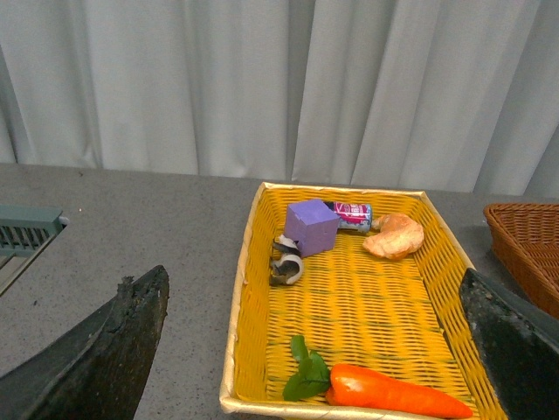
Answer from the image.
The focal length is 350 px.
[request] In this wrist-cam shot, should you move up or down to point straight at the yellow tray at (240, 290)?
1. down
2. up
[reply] 1.
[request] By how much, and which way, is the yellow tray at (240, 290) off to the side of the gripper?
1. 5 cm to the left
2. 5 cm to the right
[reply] 1.
